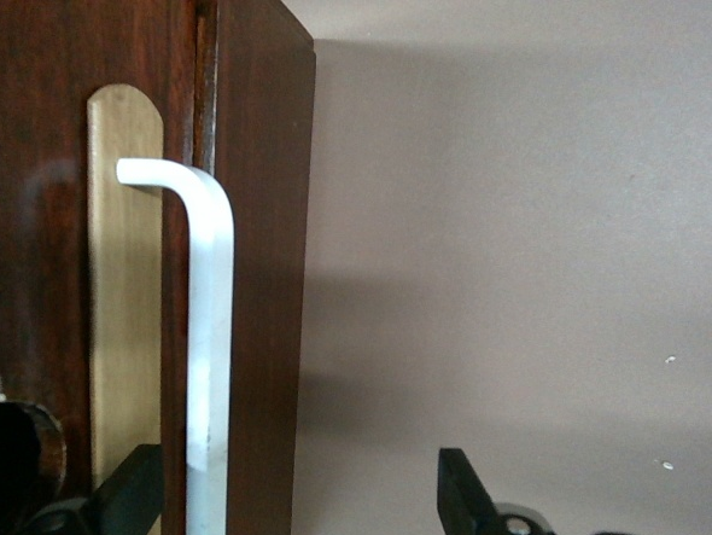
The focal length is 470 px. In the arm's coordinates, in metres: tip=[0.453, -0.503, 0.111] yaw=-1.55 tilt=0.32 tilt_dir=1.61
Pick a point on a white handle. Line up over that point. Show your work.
White handle: pixel (209, 211)
Going straight down, the gripper lands at: (376, 380)
Error right in the image ≈ -0.011 m
Error up in the image ≈ 0.088 m
Image right, in the arm's axes = (cos(yaw), sin(yaw)) = (cos(-1.55), sin(-1.55)) = (0.021, -1.000)
Image up, in the arm's axes = (-sin(yaw), cos(yaw)) = (1.000, 0.021)
Move = error right × image right + error up × image up = -0.011 × (0.021, -1.000) + 0.088 × (1.000, 0.021) = (0.088, 0.013) m
New position = tip + move = (0.453, -0.503) + (0.088, 0.013) = (0.541, -0.490) m
Length of the move = √(0.088² + 0.013²) = 0.089 m
Lined up before moving (within 0.02 m)? 0.089 ≥ 0.02, so no
